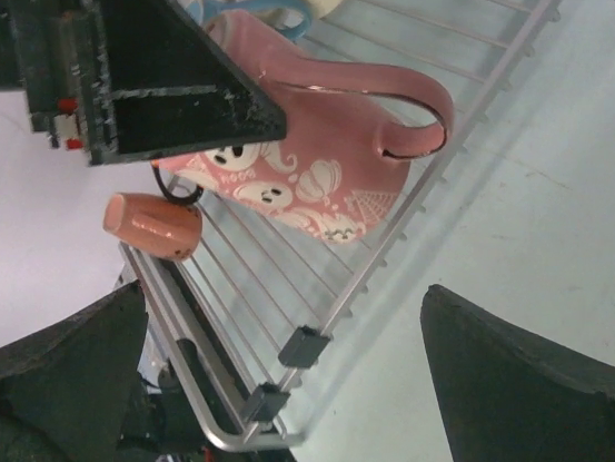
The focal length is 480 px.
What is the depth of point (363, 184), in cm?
24.3
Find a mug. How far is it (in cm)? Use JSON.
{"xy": [157, 225], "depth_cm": 48.6}
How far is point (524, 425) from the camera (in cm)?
8.5
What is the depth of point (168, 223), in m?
0.493
